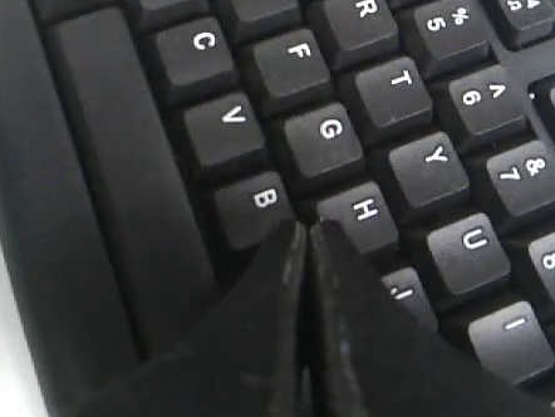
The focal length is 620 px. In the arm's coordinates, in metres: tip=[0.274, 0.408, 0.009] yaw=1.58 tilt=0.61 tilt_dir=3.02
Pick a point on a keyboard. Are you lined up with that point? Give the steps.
Keyboard: at (217, 44)
Where the gripper would land if lowered straight down: (304, 299)
Gap right in the picture ≈ -0.021 m
Gap up in the picture ≈ 0.054 m
Picture right, in the arm's axes = (cos(yaw), sin(yaw)) = (cos(1.58), sin(1.58)) = (-0.009, 1.000)
Picture up, in the arm's axes = (-sin(yaw), cos(yaw)) = (-1.000, -0.009)
Move = gap right × picture right + gap up × picture up = -0.021 × (-0.009, 1.000) + 0.054 × (-1.000, -0.009) = (-0.054, -0.021) m
Goal = tip + move = (0.274, 0.408) + (-0.054, -0.021) = (0.220, 0.387) m
Distance to move = √((-0.054)² + (-0.021)²) = 0.058 m
Lined up (within 0.02 m)? 0.058 ≥ 0.02, so no
